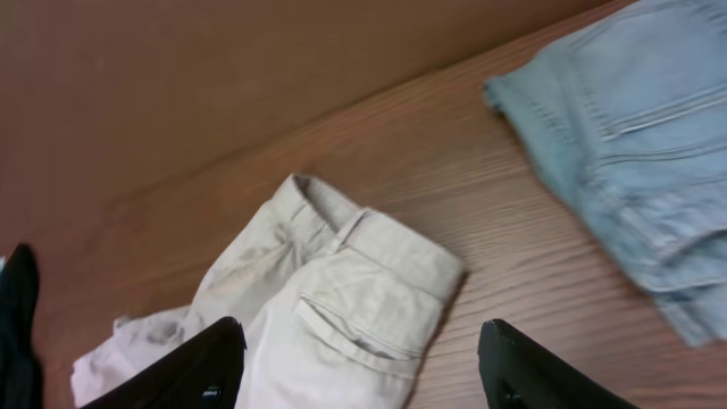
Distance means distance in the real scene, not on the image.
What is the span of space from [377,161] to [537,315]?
0.788 feet

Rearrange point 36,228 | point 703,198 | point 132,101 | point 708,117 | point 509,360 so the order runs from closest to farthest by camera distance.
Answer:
1. point 509,360
2. point 703,198
3. point 708,117
4. point 132,101
5. point 36,228

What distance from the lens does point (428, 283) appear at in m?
0.312

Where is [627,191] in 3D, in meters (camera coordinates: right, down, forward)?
(0.199, -0.009, 0.272)

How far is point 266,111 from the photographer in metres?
0.485

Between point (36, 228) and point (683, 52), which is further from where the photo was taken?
point (36, 228)

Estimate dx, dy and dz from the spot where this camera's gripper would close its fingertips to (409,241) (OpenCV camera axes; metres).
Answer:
(0.042, -0.002, 0.219)

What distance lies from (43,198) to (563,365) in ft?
2.484

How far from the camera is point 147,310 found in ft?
1.714

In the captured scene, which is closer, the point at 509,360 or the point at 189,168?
the point at 509,360

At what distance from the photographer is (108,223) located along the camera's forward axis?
62.9 cm

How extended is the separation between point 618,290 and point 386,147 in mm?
277

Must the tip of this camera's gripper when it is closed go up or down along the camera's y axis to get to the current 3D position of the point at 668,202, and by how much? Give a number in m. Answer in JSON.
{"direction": "up", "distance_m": 0.035}

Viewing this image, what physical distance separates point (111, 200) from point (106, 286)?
15.2cm

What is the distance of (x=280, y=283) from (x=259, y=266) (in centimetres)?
2.9

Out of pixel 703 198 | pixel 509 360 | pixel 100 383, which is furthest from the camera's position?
pixel 100 383

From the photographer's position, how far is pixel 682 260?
0.874 ft

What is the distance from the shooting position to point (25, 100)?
39.4 cm

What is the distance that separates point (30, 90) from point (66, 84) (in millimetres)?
37

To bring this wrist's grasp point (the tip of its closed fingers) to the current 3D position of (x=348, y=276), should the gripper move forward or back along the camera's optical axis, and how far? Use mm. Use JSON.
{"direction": "forward", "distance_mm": 222}

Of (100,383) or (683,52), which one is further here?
(100,383)

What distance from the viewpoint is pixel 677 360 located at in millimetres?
283

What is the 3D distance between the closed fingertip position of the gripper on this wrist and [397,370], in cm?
24.7

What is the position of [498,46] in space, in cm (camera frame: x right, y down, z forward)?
(16.6, -19.0, 44.2)

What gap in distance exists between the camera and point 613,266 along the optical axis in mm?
320

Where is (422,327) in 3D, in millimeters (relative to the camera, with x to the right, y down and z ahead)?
(53, 107, 314)

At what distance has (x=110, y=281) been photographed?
57.6cm
